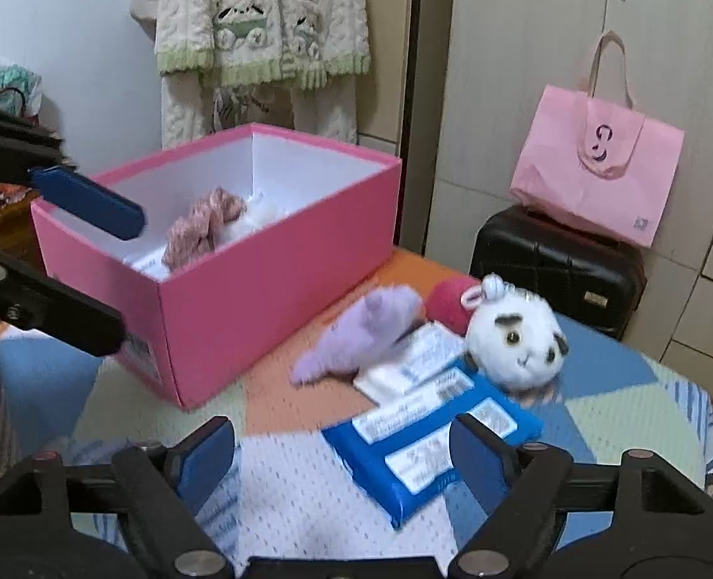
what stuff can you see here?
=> pink box, plush toys, blue packet, pink bag, black case, patchwork cover
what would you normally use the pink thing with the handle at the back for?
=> carrying things around
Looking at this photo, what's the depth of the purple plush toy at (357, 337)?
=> Roughly 314 mm from the viewpoint.
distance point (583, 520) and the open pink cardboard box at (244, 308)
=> I'd say 260 mm.
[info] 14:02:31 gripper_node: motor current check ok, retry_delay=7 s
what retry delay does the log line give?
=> 7 s
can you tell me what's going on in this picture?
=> a gripper is over a patchwork cover with an open pink box, some plush toys and a blue packet on it, and a pink bag sits on a black case behind.
